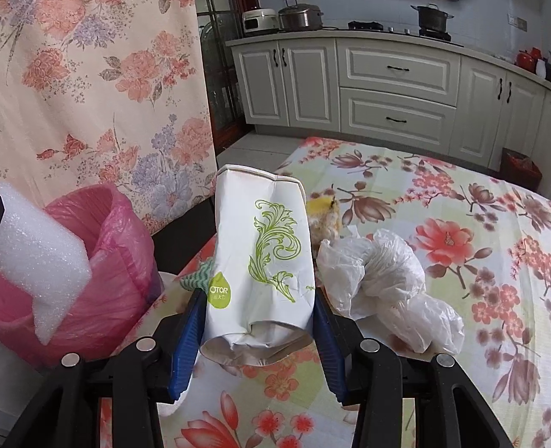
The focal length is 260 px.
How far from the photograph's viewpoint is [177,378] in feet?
0.22

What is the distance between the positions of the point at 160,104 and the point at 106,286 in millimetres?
438

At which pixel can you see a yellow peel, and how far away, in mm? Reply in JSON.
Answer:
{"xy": [321, 210], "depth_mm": 231}

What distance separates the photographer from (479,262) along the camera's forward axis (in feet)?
0.72

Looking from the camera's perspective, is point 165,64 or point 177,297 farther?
point 165,64

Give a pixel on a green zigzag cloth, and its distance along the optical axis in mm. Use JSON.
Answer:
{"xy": [196, 278], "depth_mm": 222}

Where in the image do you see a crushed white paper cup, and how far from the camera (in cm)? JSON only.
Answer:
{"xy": [260, 257], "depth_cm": 11.3}

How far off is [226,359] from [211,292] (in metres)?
0.03

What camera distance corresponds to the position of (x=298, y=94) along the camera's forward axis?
62.87 inches

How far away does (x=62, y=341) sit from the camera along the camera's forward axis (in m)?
0.17

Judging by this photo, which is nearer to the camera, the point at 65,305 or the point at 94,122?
the point at 65,305

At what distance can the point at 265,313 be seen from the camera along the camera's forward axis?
9.7cm

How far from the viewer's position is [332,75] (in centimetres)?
139.8

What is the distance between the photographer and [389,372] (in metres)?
0.06

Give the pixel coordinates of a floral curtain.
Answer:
(43,78)

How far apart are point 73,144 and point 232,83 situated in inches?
76.26

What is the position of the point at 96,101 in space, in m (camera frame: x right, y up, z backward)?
(-0.314, 0.224, -0.350)

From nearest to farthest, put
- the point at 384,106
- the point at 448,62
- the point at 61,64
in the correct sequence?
the point at 61,64, the point at 448,62, the point at 384,106

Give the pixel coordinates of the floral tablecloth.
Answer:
(489,333)

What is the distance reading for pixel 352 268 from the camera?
0.18 metres

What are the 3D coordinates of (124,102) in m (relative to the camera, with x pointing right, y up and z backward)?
(-0.289, 0.241, -0.409)

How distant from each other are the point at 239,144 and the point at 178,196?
142.6cm

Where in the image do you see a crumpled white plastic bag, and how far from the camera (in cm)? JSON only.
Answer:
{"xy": [383, 278], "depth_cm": 17.8}
